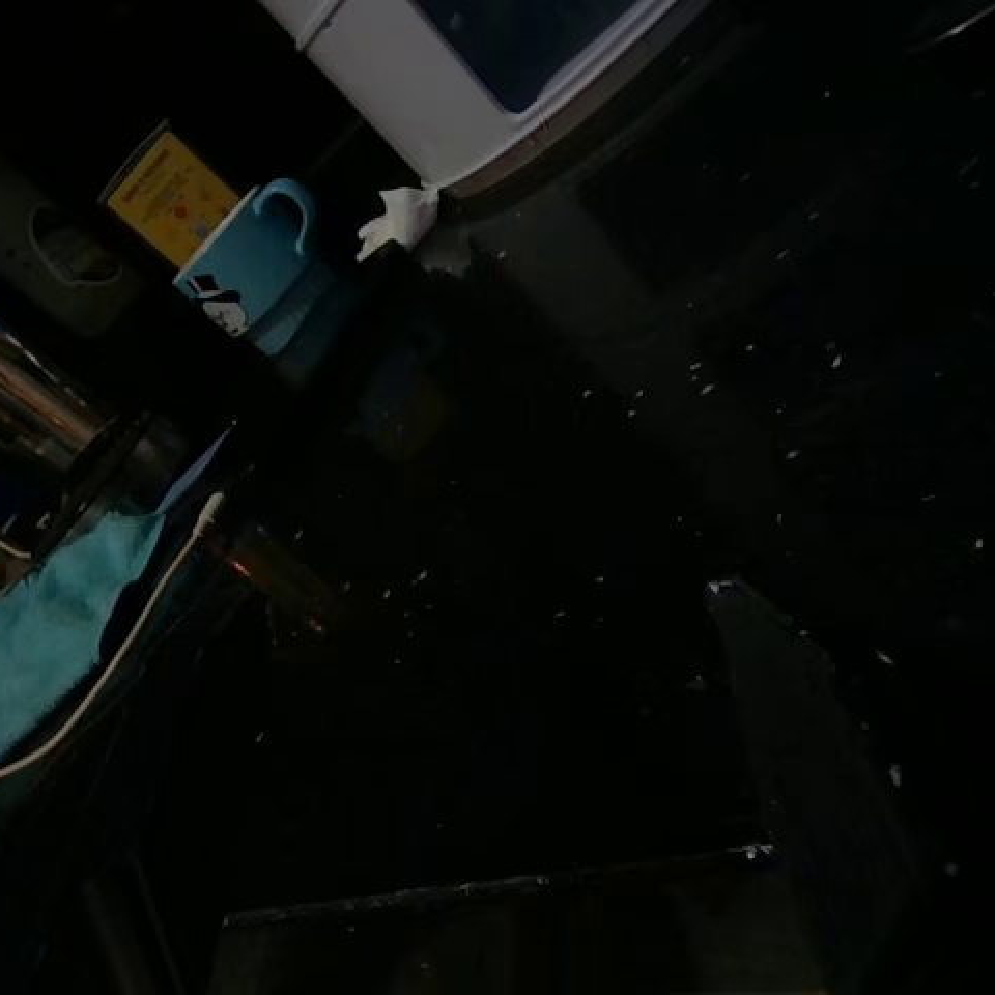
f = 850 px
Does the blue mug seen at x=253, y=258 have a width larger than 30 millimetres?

Yes.

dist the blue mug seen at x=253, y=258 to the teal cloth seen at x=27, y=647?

About 26.9 centimetres.

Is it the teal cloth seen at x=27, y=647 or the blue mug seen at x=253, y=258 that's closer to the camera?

The teal cloth.

